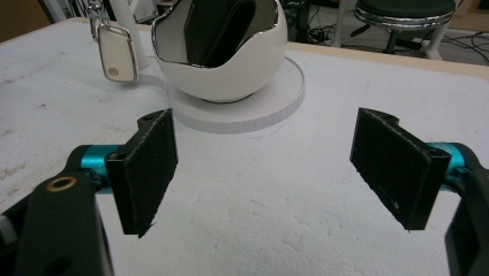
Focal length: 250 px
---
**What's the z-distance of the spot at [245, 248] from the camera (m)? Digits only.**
0.162

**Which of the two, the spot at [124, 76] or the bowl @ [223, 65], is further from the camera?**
spot at [124, 76]

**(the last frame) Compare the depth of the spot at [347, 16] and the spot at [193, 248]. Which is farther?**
spot at [347, 16]

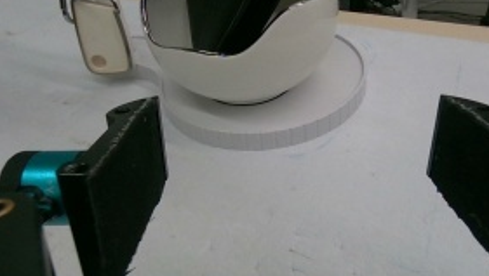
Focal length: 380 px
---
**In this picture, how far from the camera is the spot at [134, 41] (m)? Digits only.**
0.376

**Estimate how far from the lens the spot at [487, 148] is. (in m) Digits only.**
0.085

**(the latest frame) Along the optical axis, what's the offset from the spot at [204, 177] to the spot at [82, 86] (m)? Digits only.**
0.112

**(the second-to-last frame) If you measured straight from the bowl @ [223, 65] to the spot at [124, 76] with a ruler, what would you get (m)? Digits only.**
0.169

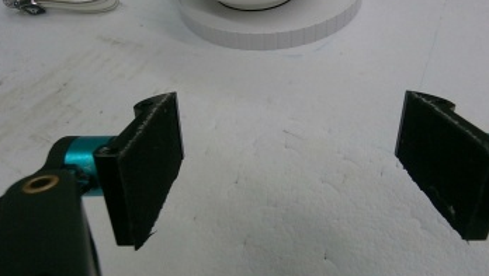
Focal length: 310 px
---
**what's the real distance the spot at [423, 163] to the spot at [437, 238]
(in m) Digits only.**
0.059

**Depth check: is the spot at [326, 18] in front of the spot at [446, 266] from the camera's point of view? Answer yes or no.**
No

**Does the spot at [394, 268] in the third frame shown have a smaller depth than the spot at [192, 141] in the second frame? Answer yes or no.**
Yes

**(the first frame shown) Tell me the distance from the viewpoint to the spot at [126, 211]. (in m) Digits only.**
0.074

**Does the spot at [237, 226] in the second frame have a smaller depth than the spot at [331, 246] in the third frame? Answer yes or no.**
No

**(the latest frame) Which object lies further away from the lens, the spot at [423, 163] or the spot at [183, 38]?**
spot at [183, 38]

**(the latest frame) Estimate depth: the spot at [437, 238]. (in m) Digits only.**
0.129

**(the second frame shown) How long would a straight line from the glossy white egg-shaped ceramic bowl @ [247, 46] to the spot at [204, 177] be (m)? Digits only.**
0.086

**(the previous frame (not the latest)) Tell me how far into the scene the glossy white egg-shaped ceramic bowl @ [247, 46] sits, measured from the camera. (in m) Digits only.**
0.228

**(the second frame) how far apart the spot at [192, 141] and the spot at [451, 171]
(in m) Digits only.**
0.193

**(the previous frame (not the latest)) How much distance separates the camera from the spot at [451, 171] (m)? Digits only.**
0.099

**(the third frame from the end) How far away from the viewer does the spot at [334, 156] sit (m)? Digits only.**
0.216

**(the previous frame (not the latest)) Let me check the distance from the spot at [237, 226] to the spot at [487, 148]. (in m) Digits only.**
0.143

